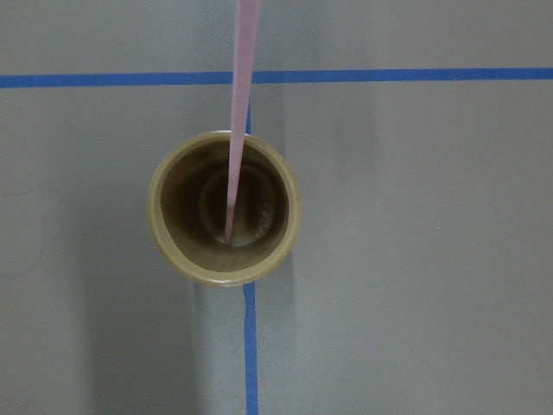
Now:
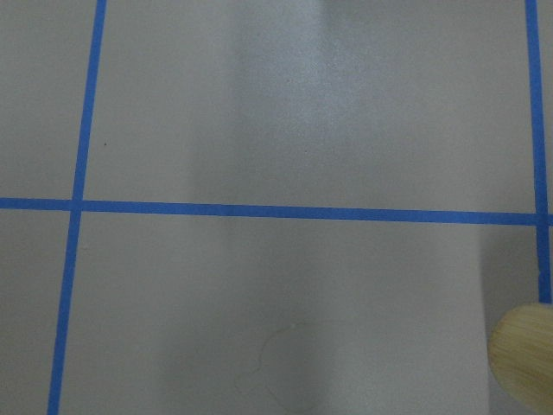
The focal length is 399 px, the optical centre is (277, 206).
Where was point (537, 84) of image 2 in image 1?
out of view
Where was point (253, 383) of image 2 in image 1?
out of view
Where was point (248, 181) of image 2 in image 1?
out of view
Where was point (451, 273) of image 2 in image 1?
[157, 135]
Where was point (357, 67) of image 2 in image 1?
out of view
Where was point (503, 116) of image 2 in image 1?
out of view
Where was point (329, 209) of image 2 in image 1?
[31, 77]
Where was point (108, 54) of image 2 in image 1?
out of view
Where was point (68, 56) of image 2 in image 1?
out of view
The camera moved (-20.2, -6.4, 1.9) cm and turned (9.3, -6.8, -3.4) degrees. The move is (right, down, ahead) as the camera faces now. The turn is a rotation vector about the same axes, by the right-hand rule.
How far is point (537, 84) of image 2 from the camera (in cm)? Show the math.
Match in image 1: out of view, so can't triangulate
Depth by eye ≈ 34.5 cm
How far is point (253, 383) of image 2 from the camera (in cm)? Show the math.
Match in image 1: out of view, so can't triangulate
Depth by eye ≈ 32.9 cm
